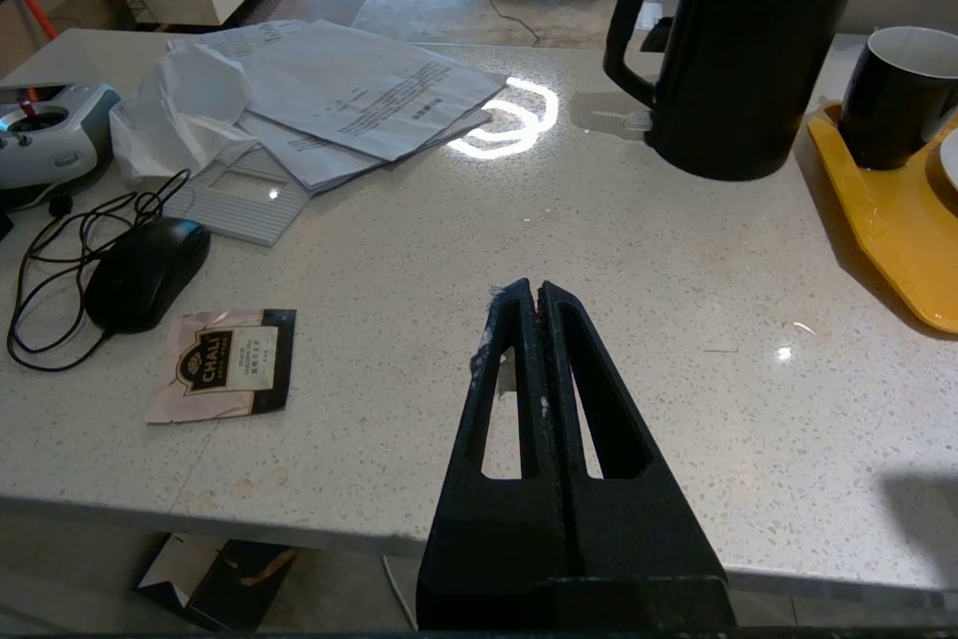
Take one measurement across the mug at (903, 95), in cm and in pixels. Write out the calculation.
True size ≈ 9.2 cm
Opposite edges: (857, 63), (945, 124)
Size in the image = √((945 − 857)² + (124 − 63)²) = 107 px
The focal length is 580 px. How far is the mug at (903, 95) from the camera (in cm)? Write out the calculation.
Depth = focal length × true size / size in the image = 580 × 9.2 / 107 = 49.9 cm
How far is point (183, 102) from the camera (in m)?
0.57
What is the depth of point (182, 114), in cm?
56.4
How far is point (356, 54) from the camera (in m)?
0.69
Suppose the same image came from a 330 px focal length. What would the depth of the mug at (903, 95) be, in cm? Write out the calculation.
Depth = focal length × true size / size in the image = 330 × 9.2 / 107 = 28.4 cm
